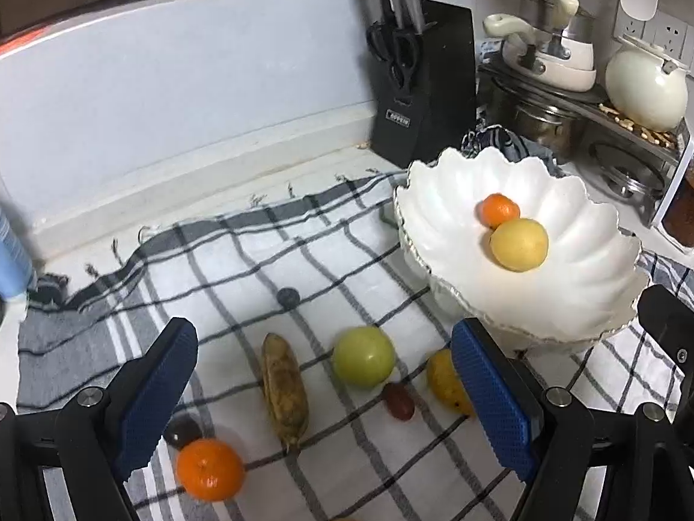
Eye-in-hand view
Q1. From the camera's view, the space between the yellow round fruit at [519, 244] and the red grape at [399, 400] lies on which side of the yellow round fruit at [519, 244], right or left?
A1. Left.

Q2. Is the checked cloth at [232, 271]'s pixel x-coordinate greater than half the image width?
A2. No.

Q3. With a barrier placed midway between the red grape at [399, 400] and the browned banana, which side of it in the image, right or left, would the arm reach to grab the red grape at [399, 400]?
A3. Right.

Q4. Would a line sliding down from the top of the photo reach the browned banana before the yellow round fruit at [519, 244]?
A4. No.

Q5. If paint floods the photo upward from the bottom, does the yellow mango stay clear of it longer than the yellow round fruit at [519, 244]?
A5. No.

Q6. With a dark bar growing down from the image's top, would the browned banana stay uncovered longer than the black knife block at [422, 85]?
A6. Yes.

